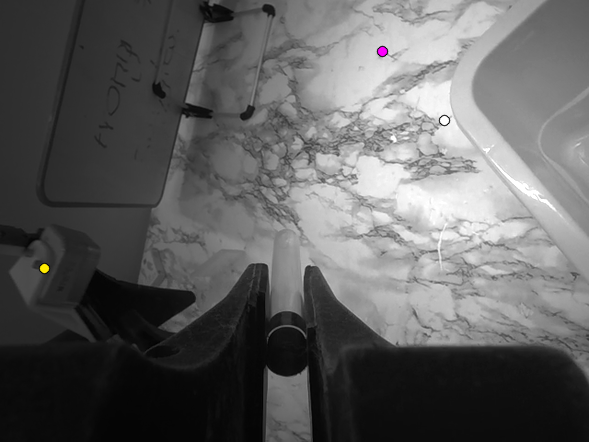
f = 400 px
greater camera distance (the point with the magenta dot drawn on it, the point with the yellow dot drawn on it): point with the magenta dot drawn on it
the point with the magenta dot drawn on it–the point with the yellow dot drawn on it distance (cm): 36.1
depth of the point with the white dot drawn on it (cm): 35.8
